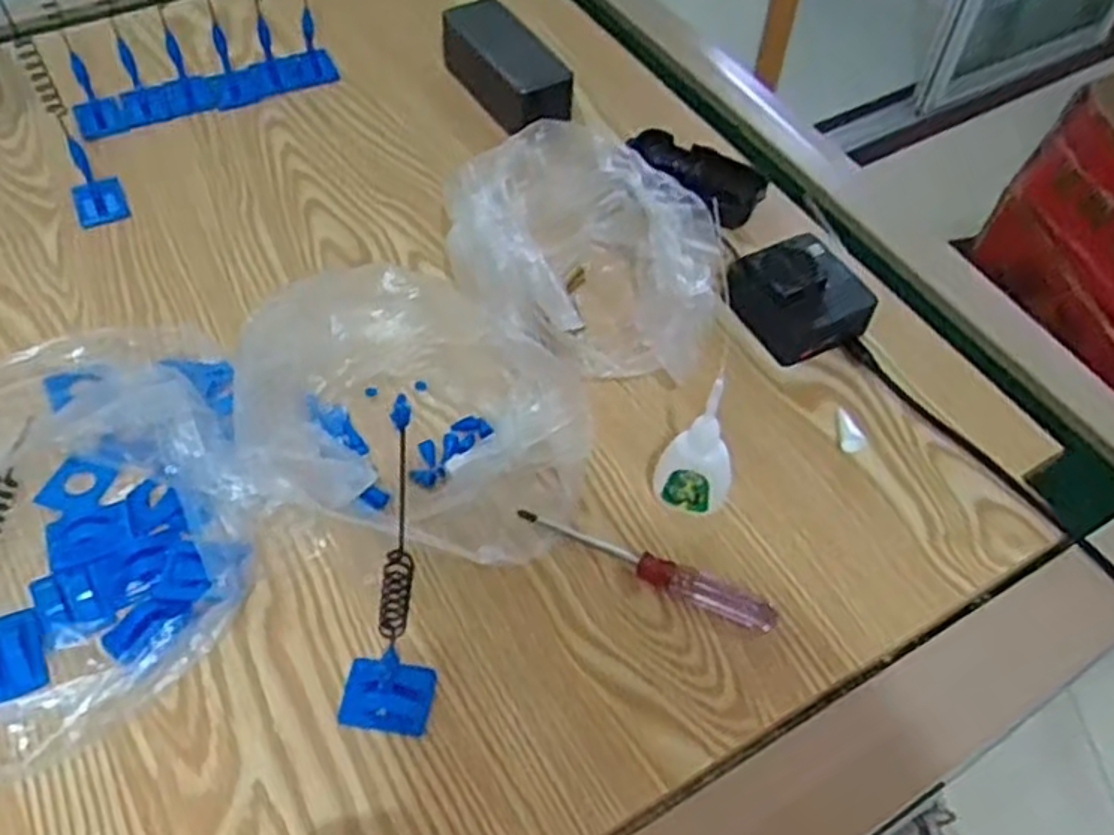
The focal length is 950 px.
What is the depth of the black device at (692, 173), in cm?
71.5
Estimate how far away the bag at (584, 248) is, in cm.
62.0
